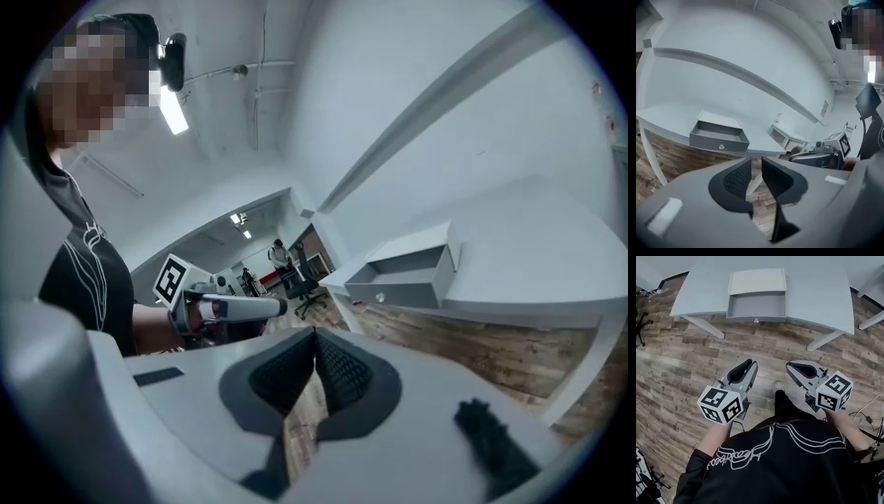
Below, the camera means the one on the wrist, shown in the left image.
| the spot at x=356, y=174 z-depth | 155.2 centimeters |
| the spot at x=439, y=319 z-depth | 89.2 centimeters |
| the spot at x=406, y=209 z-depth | 123.1 centimeters |
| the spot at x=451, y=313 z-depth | 20.7 centimeters |
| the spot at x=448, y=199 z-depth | 83.7 centimeters |
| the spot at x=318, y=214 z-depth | 256.9 centimeters |
